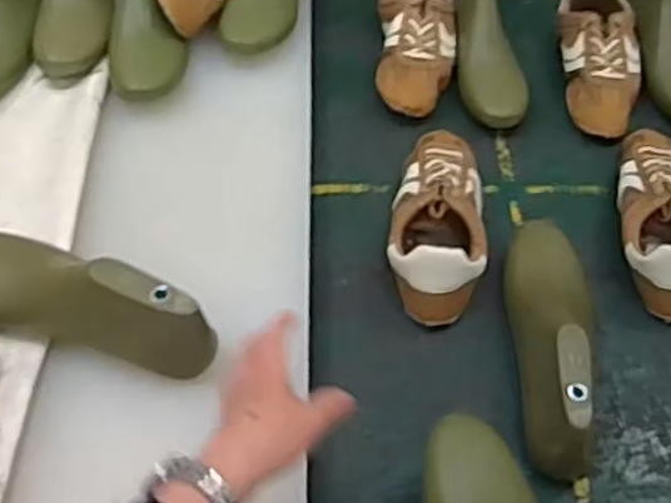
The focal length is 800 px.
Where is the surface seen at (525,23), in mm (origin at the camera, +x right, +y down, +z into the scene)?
(280, -336, 1145)

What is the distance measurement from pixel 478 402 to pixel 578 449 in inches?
4.62

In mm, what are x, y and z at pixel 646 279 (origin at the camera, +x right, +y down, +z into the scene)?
(322, 29, 813)

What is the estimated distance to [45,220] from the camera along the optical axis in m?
0.820

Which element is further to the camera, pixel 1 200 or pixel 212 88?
pixel 212 88

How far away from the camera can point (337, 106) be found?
3.331 feet

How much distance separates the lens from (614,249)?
87.0cm

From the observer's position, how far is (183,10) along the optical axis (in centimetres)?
95.3

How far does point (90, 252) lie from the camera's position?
800 millimetres

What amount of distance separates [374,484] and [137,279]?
26.7 centimetres

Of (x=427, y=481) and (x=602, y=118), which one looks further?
(x=602, y=118)

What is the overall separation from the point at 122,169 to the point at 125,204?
4.9 cm

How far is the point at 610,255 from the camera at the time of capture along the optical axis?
0.868 meters

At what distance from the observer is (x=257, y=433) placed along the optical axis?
1.547ft

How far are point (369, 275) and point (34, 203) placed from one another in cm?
34.9

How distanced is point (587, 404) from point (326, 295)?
0.949 feet

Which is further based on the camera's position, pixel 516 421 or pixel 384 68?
pixel 384 68

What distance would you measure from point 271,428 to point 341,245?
41.5cm

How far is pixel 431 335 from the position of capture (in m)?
0.813

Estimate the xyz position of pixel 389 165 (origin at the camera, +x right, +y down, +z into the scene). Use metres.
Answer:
(0.067, -0.103, 0.955)

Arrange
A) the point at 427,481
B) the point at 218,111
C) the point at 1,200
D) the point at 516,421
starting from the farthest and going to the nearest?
1. the point at 218,111
2. the point at 1,200
3. the point at 516,421
4. the point at 427,481

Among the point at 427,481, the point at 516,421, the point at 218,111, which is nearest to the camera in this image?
the point at 427,481

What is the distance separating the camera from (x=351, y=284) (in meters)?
0.842
